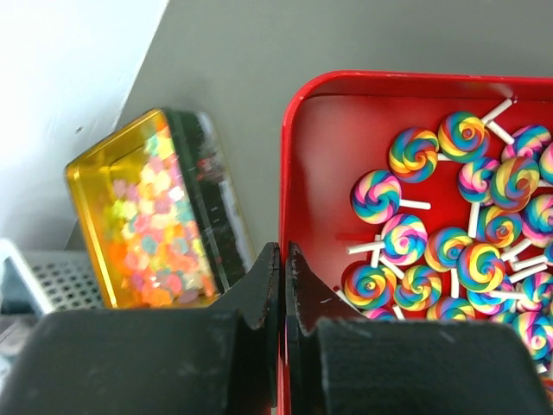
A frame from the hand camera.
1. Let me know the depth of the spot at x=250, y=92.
289mm
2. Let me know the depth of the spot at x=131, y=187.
375mm
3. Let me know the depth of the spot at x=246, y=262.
305mm
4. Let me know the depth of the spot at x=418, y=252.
177mm
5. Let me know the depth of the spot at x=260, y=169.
296mm
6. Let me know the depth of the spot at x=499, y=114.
165mm
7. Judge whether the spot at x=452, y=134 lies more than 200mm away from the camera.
No
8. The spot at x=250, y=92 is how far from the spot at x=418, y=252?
193mm
